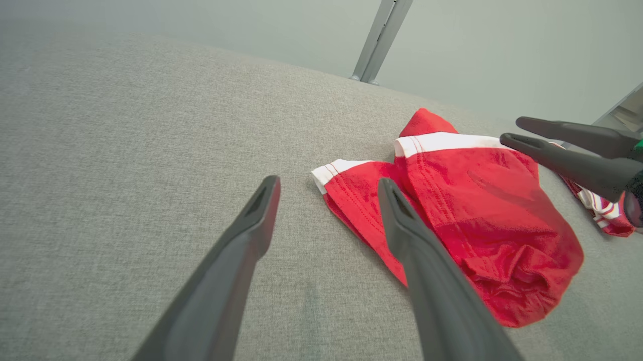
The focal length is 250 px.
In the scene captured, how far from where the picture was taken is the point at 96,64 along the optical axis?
24.1 centimetres

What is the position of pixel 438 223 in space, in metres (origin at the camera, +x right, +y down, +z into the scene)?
(0.091, 0.040, 0.187)

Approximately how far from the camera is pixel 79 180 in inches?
6.32

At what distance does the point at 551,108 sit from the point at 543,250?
99.9 cm

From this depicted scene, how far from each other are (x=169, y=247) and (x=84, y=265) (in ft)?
0.145

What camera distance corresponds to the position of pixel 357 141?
271mm

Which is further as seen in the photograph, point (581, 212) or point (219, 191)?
point (581, 212)

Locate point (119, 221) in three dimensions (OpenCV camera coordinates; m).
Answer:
(-0.128, 0.032, 0.152)

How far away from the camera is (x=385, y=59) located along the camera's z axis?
2.249 ft

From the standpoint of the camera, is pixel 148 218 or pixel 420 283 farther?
pixel 148 218

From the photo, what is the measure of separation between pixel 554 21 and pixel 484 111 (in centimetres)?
30.2

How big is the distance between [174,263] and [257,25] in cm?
60.6

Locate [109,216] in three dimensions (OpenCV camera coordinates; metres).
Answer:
(-0.135, 0.029, 0.152)

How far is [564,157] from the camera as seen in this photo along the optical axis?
0.154 metres

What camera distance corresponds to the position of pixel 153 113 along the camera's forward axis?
0.710 ft

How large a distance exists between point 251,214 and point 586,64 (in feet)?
3.782

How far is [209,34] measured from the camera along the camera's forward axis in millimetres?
589

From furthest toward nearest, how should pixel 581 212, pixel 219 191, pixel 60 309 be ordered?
pixel 581 212, pixel 219 191, pixel 60 309

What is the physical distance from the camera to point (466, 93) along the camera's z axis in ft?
2.578

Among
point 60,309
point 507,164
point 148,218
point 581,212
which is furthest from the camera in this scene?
point 581,212

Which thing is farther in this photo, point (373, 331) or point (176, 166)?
point (176, 166)

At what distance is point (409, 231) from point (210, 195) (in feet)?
0.498

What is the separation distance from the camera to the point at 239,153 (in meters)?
0.214
